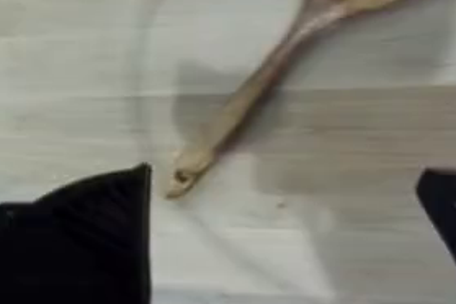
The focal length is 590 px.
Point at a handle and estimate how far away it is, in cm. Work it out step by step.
Pixel: (314, 20)
Opposite edges: (166, 189), (326, 8)
Apparent size = √((326 − 166)² + (189 − 8)²) = 242 px
Physical size ≈ 15.3 cm
Depth = focal length × physical size ÷ apparent size = 590 × 15.3 ÷ 242 = 37.3 cm
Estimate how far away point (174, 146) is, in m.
0.403
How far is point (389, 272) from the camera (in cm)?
37.6
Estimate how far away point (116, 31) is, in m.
0.400
